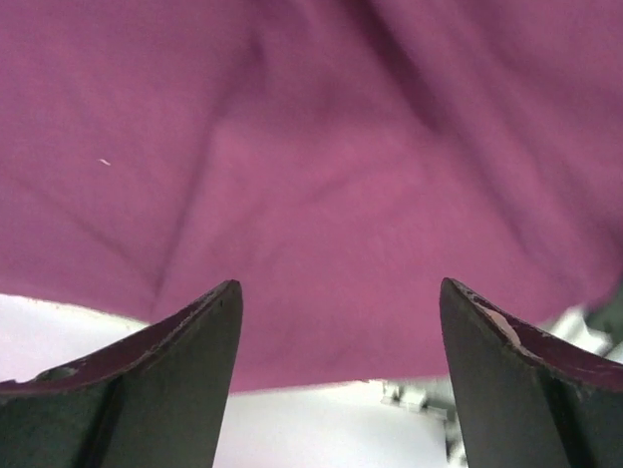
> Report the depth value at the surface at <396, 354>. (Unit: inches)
14.1
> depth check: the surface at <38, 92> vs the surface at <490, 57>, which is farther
surface at <38, 92>
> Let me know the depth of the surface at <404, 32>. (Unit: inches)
8.9
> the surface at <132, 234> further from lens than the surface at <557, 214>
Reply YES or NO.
YES.
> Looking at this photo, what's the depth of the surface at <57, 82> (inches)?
11.1
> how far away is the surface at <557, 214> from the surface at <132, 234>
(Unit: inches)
11.7
